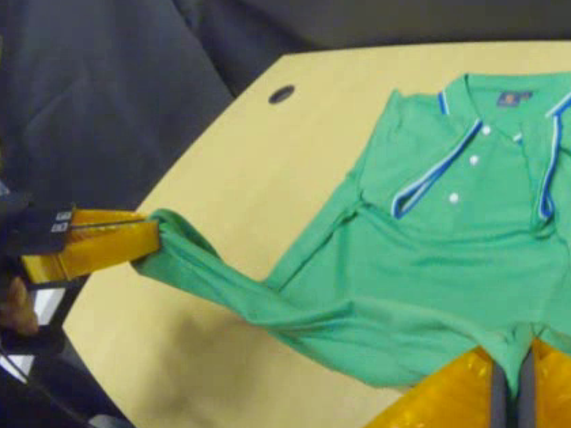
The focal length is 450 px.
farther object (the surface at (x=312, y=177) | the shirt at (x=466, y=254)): The surface at (x=312, y=177)
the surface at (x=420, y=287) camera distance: 352 mm
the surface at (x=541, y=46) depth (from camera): 476 mm
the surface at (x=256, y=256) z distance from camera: 502 mm
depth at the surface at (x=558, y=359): 108 mm
